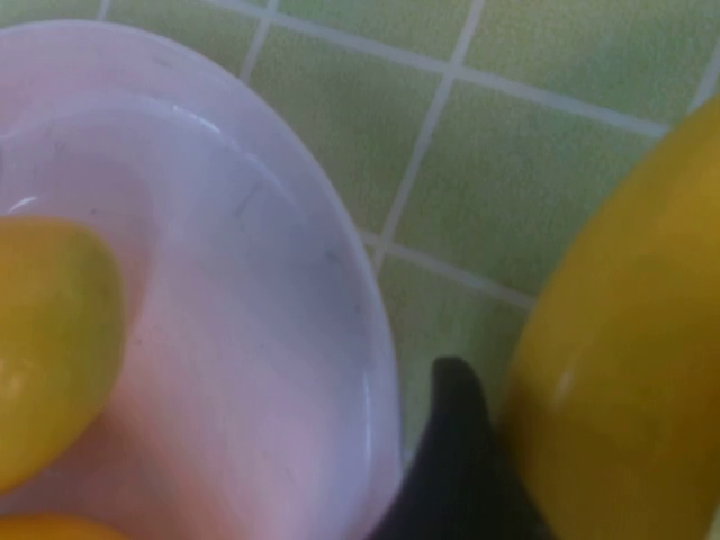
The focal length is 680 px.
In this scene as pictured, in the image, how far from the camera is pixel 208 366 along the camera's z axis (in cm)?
17.0

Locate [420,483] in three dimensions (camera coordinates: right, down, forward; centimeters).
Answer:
(0.7, 2.2, 7.7)

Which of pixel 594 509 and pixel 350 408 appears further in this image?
pixel 350 408

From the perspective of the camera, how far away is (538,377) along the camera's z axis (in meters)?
0.113

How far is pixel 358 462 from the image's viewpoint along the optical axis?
0.504 ft

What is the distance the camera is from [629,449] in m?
0.102

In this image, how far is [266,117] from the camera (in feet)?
0.554

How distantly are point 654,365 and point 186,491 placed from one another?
113 millimetres

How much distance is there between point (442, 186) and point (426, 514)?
10.5cm

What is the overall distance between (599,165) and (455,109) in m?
0.036

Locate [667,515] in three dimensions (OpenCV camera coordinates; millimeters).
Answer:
(45, 34, 100)

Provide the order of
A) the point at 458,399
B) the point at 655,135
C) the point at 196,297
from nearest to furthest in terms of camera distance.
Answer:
the point at 458,399, the point at 655,135, the point at 196,297

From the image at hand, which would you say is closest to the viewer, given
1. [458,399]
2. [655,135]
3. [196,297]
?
[458,399]

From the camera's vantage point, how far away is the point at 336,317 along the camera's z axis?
15.8 cm

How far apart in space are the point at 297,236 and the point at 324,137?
0.094 feet

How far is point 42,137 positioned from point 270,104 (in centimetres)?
6.7

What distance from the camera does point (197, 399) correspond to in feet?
0.557

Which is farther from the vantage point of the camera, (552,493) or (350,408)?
(350,408)

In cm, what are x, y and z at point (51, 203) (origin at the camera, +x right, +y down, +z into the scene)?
(-8.5, -2.3, 19.2)

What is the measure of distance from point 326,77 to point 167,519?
11.7 centimetres

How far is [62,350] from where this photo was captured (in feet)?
0.462

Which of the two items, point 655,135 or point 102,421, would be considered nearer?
point 655,135

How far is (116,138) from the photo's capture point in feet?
0.602
